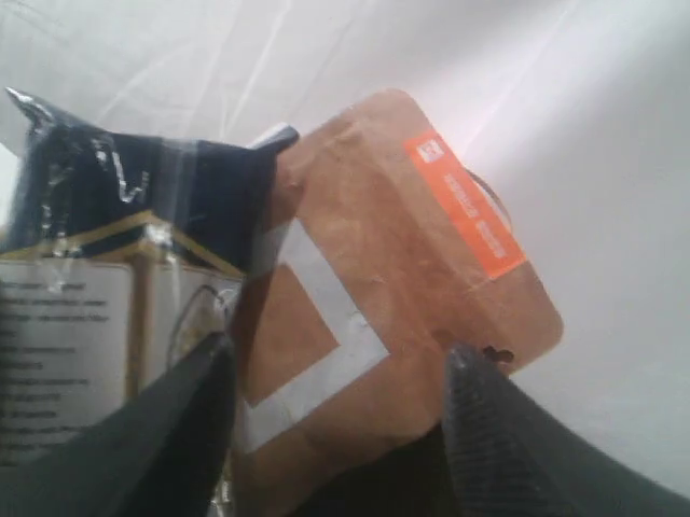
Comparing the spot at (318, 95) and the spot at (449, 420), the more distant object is the spot at (318, 95).
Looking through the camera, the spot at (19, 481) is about six centimetres away.
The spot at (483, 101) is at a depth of forty-four centimetres.
